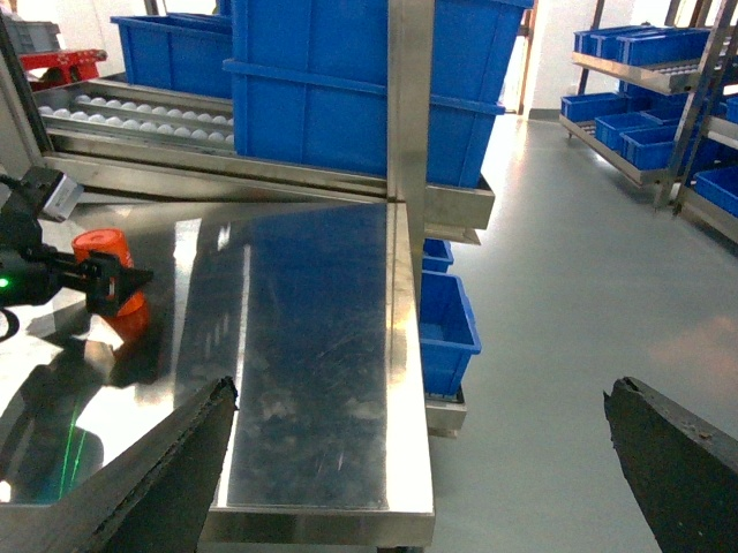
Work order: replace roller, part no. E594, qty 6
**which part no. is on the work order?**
E594

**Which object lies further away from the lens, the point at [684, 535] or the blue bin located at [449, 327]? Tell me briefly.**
The blue bin located at [449, 327], by depth.

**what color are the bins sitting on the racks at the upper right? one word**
Blue

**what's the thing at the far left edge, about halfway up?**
It's a black robotic gripper or arm.

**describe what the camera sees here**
A shiny metal worktable with a black robotic gripper holding a round orange object, with blue bins on metal racks around it and a grey floor to the right.

